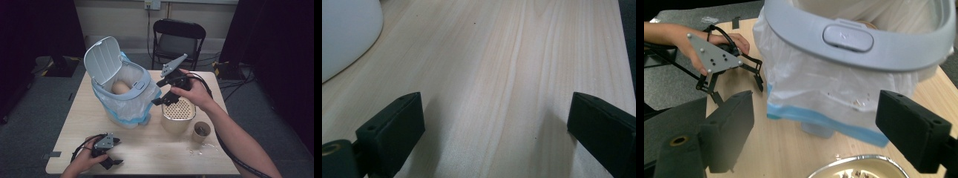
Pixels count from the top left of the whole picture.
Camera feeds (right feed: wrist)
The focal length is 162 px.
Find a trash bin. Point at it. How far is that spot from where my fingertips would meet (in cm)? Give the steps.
Where the fingertips would meet: pixel (813, 98), depth ≈ 11.2 cm
Trash bin: pixel (859, 41), depth ≈ 13.1 cm
Forward = object depth − fingertip depth = 13.1 − 11.2 = 1.9 cm
Right of the fingertips ≈ 3.9 cm
Down from the fingertips ≈ -4.5 cm
Distance = √(forward² + right² + down²) = √(1.9² + 3.9² + (-4.5)²) = 6.3 cm
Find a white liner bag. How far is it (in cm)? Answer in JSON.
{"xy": [822, 89], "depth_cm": 16.4}
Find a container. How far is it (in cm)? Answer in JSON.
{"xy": [859, 167], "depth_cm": 21.5}
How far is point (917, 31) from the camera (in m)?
0.21
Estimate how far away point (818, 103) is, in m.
0.18
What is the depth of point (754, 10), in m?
1.49
